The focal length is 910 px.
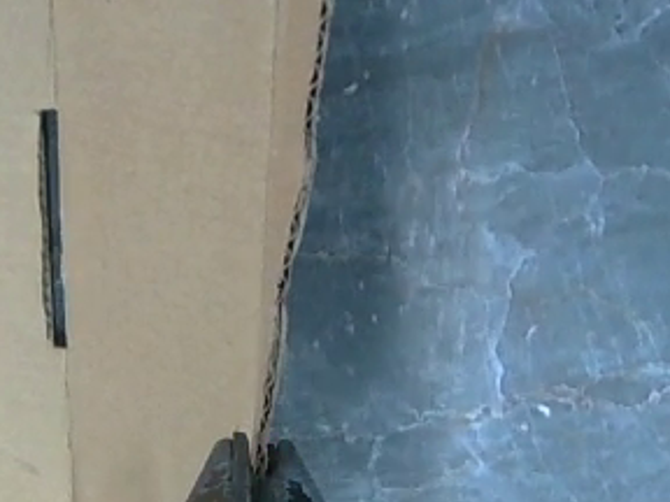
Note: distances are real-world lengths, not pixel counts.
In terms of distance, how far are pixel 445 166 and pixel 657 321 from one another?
6.6 cm

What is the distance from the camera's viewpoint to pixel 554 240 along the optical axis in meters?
0.22

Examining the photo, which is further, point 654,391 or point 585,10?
point 654,391

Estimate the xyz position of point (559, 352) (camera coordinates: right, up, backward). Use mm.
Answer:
(56, -26, -230)

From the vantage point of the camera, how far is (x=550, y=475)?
0.783 ft

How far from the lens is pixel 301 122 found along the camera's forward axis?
0.21 meters

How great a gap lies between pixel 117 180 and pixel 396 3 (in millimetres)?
75

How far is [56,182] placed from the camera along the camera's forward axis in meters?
0.21

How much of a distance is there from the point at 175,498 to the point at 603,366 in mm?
116

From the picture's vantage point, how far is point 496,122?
0.707 ft

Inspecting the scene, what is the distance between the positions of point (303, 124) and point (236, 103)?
0.052ft

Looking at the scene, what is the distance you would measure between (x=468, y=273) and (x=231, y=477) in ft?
0.39

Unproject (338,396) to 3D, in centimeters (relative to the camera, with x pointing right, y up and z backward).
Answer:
(0.1, -3.8, -23.3)

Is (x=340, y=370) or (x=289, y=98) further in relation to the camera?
(x=340, y=370)

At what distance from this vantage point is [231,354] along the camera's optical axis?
224mm

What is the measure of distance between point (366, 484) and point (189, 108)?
10.8 centimetres

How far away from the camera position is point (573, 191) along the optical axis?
0.721 ft

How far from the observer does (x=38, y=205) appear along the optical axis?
0.22 m

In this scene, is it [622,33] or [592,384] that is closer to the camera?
[622,33]

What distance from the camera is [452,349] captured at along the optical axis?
22.9 centimetres

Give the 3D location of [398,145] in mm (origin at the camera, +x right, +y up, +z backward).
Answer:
(14, 24, -217)
